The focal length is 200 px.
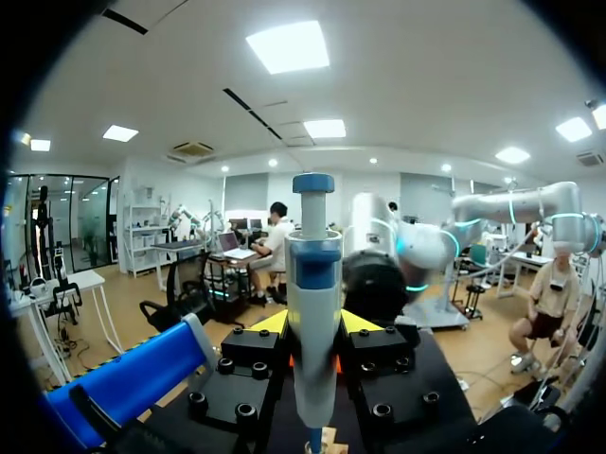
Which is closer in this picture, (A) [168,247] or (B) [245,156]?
(A) [168,247]

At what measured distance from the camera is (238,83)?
62.63 inches

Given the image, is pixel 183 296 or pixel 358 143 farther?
pixel 358 143

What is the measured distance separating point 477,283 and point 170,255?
6.202 metres

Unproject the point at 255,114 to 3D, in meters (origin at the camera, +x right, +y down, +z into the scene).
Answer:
(-0.798, -1.711, 2.379)

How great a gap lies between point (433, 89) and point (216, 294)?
355.2cm

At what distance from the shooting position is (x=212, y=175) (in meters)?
5.433

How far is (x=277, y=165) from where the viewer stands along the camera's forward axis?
16.118ft

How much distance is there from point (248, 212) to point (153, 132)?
3.813 m

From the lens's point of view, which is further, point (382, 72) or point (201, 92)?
point (201, 92)

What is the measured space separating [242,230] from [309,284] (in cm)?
575.9

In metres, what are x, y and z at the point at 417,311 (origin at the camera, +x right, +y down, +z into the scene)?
(1.284, 0.923, 2.097)

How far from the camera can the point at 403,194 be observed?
493.4 cm

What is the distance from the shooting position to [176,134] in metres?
2.499

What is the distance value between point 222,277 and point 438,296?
10.616ft

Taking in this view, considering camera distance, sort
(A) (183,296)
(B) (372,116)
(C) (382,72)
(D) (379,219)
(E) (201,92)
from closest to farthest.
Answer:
(D) (379,219) → (A) (183,296) → (C) (382,72) → (E) (201,92) → (B) (372,116)

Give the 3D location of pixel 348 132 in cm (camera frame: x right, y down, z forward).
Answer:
(62.3, -174.7, 303.7)

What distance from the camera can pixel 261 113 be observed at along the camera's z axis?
236.9cm

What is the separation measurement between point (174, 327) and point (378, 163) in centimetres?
481.3

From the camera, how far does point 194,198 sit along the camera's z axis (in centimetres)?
490.8

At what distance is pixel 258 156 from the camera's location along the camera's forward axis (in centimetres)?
402.9

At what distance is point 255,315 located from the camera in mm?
2241

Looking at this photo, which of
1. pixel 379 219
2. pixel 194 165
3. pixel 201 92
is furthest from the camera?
pixel 194 165
